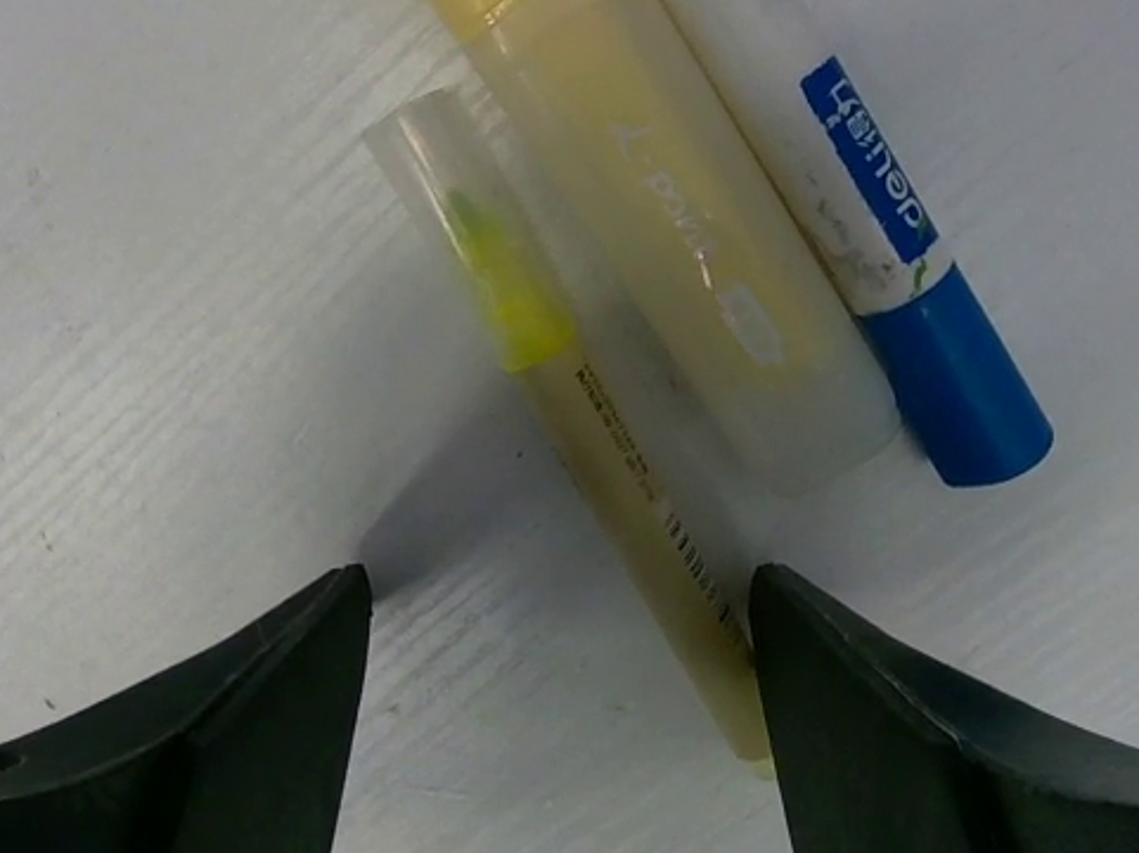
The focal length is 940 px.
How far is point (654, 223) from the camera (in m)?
0.123
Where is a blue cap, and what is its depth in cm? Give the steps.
Location: (969, 408)
Opposite edges: (906, 417), (1010, 356)
Size in the image = sqrt((1010 - 906)^2 + (417 - 356)^2) = 121 px
Physical size: about 1.6 cm
Depth = focal length * physical size / size in the image = 940 * 1.6 / 121 = 12.4 cm
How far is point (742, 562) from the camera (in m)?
0.148
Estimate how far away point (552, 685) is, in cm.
15.7
